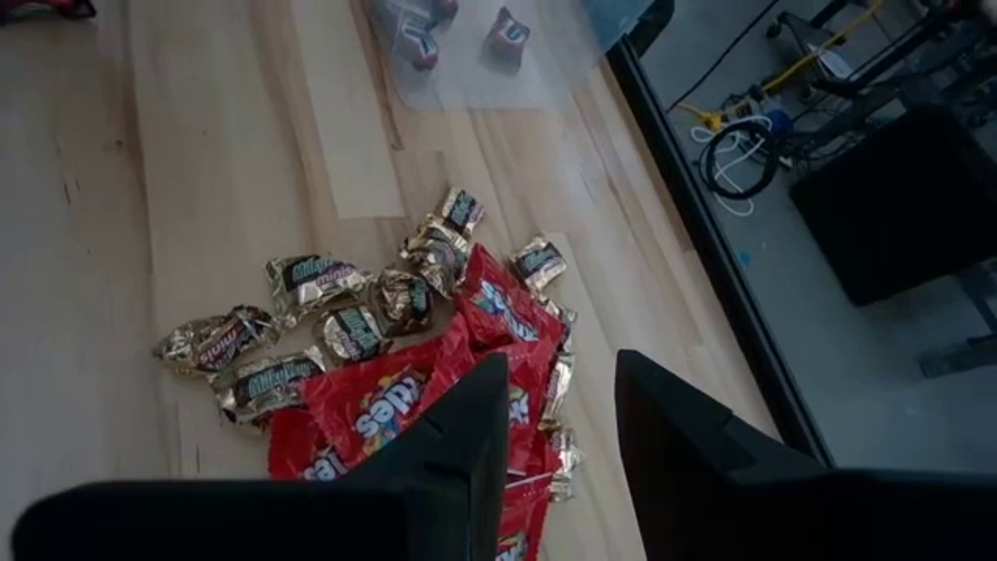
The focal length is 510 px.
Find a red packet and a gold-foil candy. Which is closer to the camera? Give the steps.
Red packet: at (368, 398), depth ≈ 22.7 cm
Gold-foil candy: at (351, 340), depth ≈ 25.8 cm
Depths: 22.7 < 25.8
Answer: red packet
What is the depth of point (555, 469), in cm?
26.2
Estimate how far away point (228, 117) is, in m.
0.293
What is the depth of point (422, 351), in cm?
25.6
